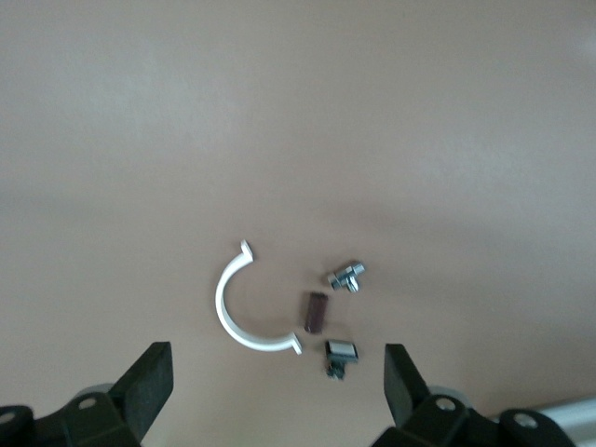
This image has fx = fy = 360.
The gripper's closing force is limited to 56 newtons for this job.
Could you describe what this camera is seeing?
A few small items lie close together on a plain, pale surface: a white curved piece, a dark brown cylinder and two small metallic-looking parts. Two black gripper fingers reach in from the bottom edge, and a pale object shows at the lower right corner.
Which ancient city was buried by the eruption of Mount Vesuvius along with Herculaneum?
Pompeii was buried along with Herculaneum in AD 79.
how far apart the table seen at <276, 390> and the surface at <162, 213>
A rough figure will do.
0.35 metres
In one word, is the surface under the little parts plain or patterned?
Plain
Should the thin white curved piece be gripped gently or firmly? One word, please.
Gently
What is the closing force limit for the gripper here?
The gripper's closing force is limited to 56 newtons.
